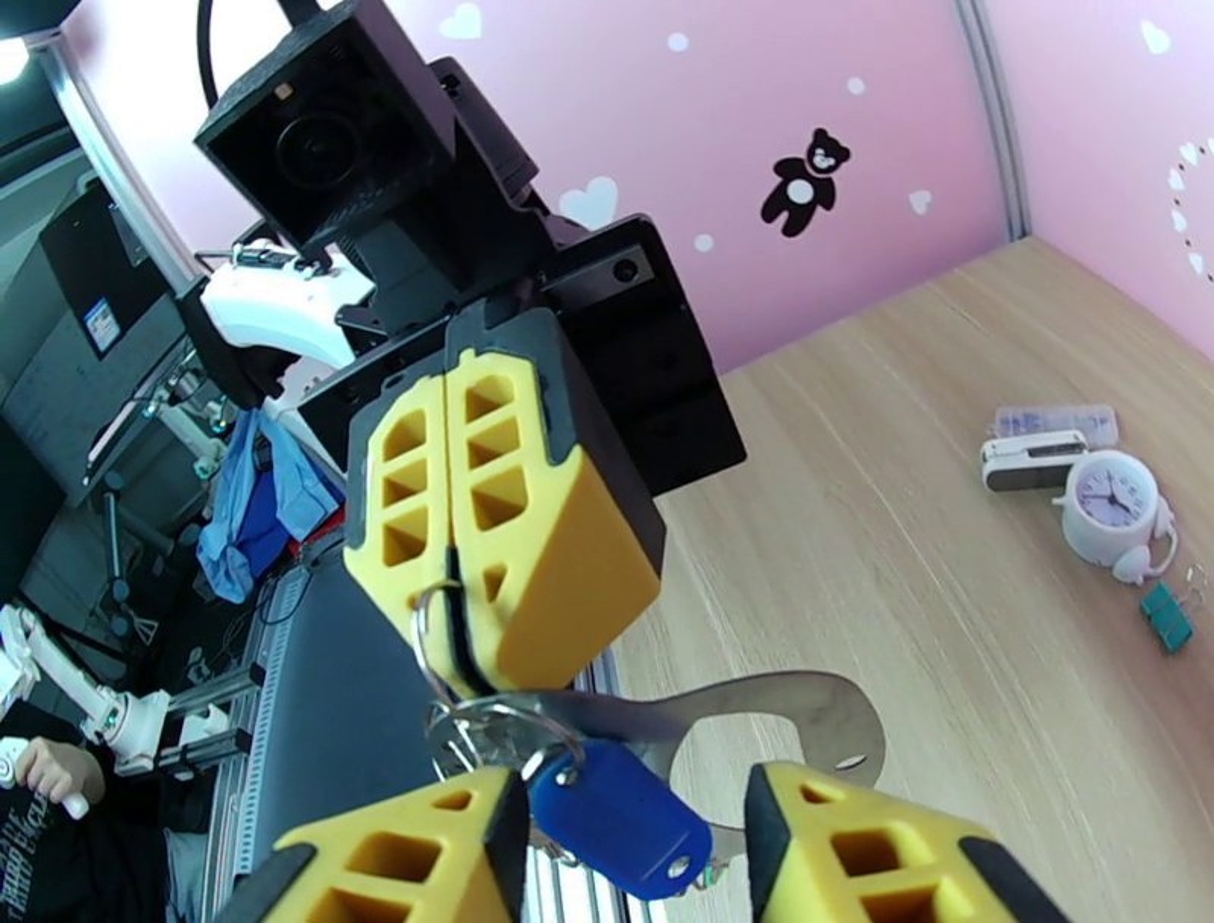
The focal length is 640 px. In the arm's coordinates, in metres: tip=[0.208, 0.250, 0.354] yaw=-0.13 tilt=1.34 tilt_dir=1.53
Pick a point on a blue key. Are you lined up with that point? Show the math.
Blue key: at (615, 820)
Spot straight below the gripper: (681, 823)
Gap right in the image ~ -0.008 m
Gap up in the image ~ -0.001 m
Image right, in the arm's axes = (cos(yaw), sin(yaw)) = (cos(-0.13), sin(-0.13)) = (0.992, -0.130)
Image up, in the arm's axes = (-sin(yaw), cos(yaw)) = (0.130, 0.992)
Move = gap right * image right + gap up * image up = -0.008 * (0.992, -0.130) + (-0.001) * (0.130, 0.992) = (-0.008, 0.000) m
Target = tip + move = (0.208, 0.250) + (-0.008, 0.000) = (0.200, 0.250) m
Length of the move = sqrt((-0.008)**2 + 0.000**2) = 0.008 m
Lined up (within 0.02 m)? 0.008 < 0.02, so yes
